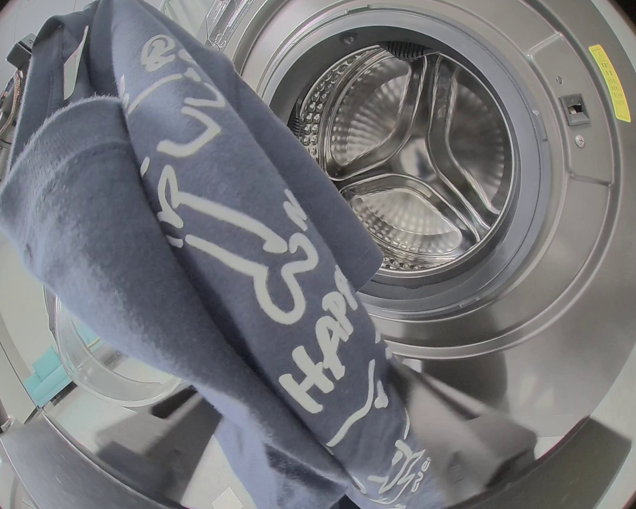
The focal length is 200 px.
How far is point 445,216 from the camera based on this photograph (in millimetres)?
389

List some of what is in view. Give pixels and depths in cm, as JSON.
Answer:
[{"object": "drum", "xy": [411, 147], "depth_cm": 36.2}]

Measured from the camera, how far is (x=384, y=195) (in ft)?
1.543

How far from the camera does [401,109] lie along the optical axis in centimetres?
33.9

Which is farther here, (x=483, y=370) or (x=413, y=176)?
(x=413, y=176)

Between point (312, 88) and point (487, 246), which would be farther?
point (312, 88)

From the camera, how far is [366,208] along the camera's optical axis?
530 mm

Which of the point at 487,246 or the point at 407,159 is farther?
the point at 407,159

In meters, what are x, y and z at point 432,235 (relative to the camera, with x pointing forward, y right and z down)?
(0.428, 0.270, -0.047)

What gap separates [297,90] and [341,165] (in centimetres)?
31.8

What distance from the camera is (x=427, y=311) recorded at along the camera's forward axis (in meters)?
0.193

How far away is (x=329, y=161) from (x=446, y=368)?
1.709 ft

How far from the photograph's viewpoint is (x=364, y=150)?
442mm

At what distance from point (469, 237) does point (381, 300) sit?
29.8cm

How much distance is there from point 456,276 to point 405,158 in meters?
0.296

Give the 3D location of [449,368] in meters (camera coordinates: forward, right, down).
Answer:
(0.198, 0.166, 0.141)

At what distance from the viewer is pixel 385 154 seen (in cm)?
40.7

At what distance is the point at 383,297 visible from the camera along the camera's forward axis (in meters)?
0.238
